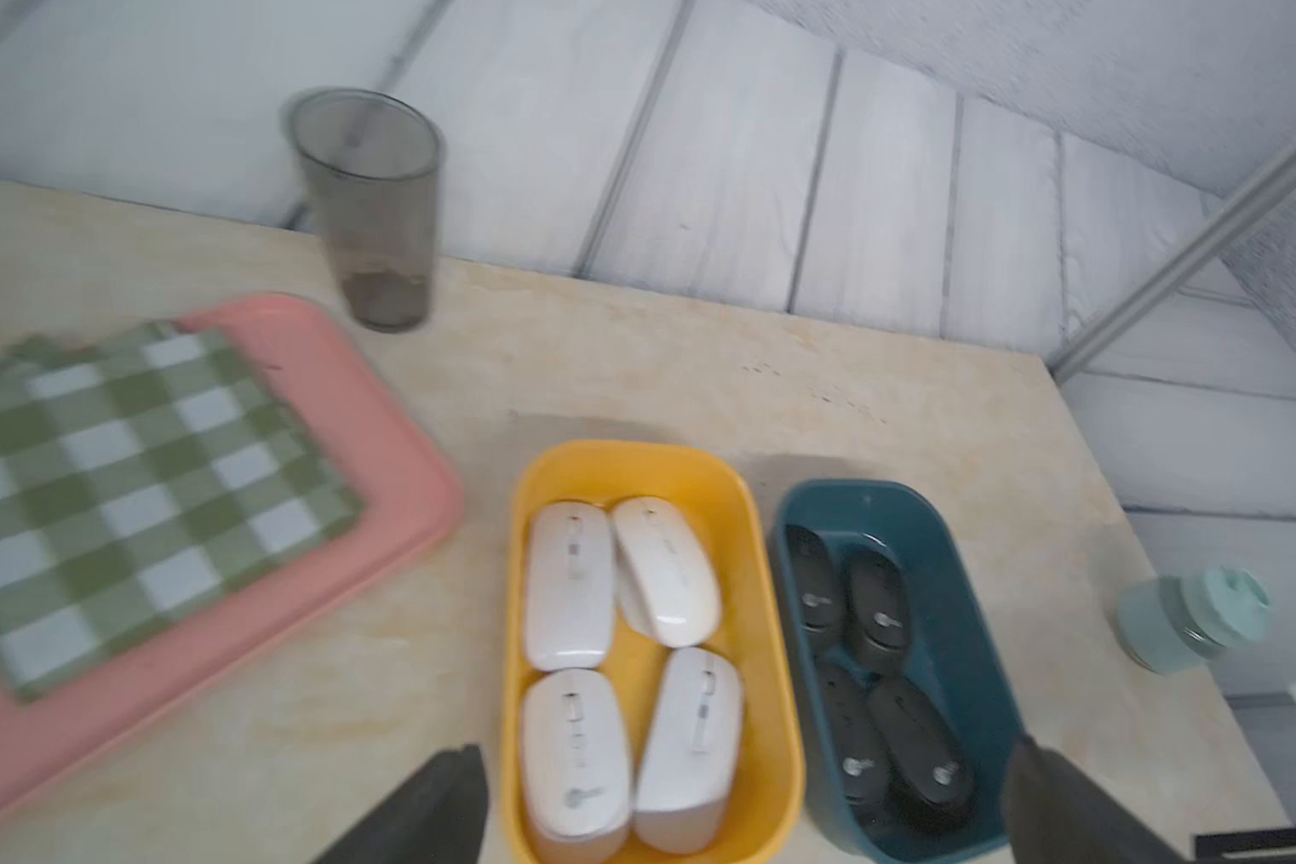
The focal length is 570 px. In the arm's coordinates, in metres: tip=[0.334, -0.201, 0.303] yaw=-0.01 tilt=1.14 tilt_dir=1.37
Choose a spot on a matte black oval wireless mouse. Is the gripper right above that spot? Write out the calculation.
Matte black oval wireless mouse: at (808, 553)
Going straight down, the gripper lands at: (529, 843)
Gap right in the picture ≈ 0.179 m
Gap up in the picture ≈ 0.181 m
Picture right, in the arm's axes = (cos(yaw), sin(yaw)) = (cos(-0.01), sin(-0.01)) = (1.000, -0.010)
Picture up, in the arm's axes = (-sin(yaw), cos(yaw)) = (0.010, 1.000)
Move = gap right × picture right + gap up × picture up = 0.179 × (1.000, -0.010) + 0.181 × (0.010, 1.000) = (0.181, 0.179) m
Goal = tip + move = (0.334, -0.201) + (0.181, 0.179) = (0.515, -0.022) m
Distance to move = √(0.181² + 0.179²) = 0.255 m
Lined up (within 0.02 m)? 0.255 ≥ 0.02, so no
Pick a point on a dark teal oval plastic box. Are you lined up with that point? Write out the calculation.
Dark teal oval plastic box: at (859, 514)
Going straight down, the gripper lands at: (529, 843)
Gap right in the picture ≈ 0.233 m
Gap up in the picture ≈ 0.224 m
Picture right, in the arm's axes = (cos(yaw), sin(yaw)) = (cos(-0.01), sin(-0.01)) = (1.000, -0.010)
Picture up, in the arm's axes = (-sin(yaw), cos(yaw)) = (0.010, 1.000)
Move = gap right × picture right + gap up × picture up = 0.233 × (1.000, -0.010) + 0.224 × (0.010, 1.000) = (0.235, 0.222) m
Goal = tip + move = (0.334, -0.201) + (0.235, 0.222) = (0.569, 0.021) m
Distance to move = √(0.235² + 0.222²) = 0.323 m
Lined up (within 0.02 m)? 0.323 ≥ 0.02, so no
